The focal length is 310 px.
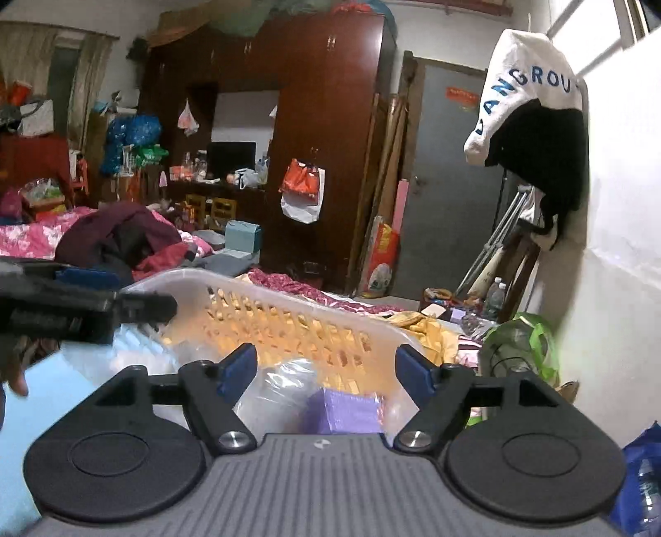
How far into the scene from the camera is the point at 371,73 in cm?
193.3

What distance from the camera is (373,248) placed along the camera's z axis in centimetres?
247.1

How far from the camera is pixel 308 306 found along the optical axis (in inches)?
12.17

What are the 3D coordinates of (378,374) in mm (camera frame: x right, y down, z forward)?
(52, 99, 292)

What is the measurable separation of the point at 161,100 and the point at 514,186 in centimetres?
355.4

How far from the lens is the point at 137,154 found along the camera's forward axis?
2.483m

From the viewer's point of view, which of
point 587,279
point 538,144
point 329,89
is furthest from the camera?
point 329,89

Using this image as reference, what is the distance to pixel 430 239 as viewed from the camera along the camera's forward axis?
96.83 inches

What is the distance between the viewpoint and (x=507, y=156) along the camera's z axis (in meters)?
0.870

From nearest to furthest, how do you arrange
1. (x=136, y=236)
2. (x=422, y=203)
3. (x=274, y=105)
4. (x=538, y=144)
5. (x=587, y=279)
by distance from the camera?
(x=587, y=279), (x=538, y=144), (x=136, y=236), (x=422, y=203), (x=274, y=105)

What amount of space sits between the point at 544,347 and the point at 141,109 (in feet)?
13.018

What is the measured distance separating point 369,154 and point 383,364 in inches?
84.79

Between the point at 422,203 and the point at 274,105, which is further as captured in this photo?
the point at 274,105

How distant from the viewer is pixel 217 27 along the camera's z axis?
2.122m

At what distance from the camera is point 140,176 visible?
2.518 metres

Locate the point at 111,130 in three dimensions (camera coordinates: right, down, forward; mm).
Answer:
(-2289, -1540, 2419)

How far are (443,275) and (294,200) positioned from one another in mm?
1378

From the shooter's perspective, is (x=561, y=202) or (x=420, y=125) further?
(x=420, y=125)

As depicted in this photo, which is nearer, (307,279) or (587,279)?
(587,279)

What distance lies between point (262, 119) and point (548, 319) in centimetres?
294.4

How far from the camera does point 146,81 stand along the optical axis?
258.6 centimetres

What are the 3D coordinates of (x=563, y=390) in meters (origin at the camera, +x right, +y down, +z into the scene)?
(0.679, 0.330, 0.642)

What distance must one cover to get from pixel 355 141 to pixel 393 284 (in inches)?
48.68
